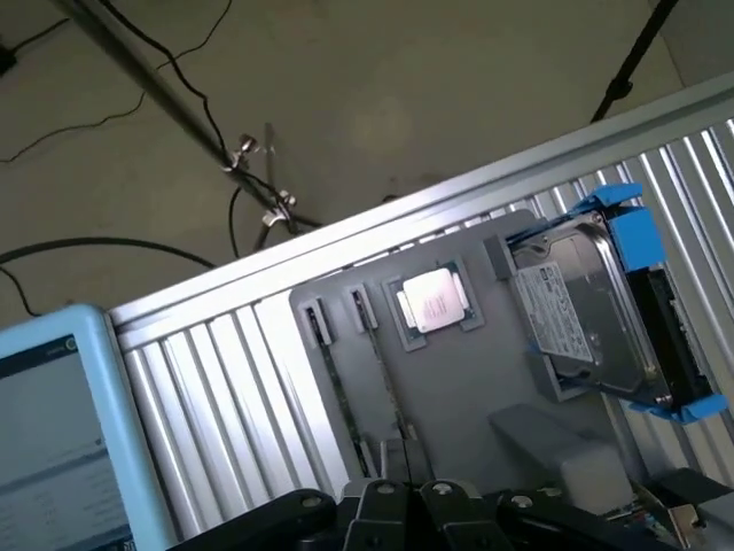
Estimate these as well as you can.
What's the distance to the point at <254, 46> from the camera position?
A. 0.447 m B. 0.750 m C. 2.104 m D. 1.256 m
D
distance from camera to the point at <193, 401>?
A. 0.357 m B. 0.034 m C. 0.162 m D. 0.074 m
A
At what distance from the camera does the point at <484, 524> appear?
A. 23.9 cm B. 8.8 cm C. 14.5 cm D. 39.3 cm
B
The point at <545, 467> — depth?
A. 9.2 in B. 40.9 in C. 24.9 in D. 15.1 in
A
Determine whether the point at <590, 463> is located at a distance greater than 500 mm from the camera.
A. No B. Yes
A
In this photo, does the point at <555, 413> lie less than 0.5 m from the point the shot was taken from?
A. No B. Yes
B
